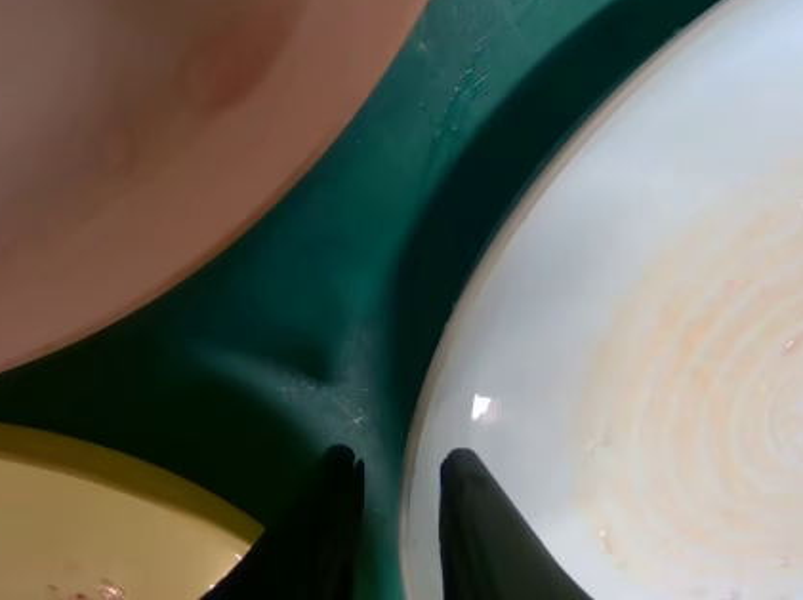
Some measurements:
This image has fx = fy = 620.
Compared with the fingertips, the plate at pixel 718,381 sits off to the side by 6.4 centimetres right.
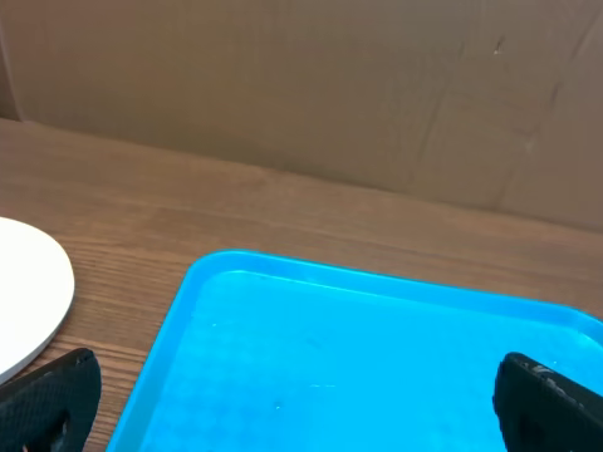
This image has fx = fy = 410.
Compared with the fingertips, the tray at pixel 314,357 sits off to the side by 1.2 centimetres right.
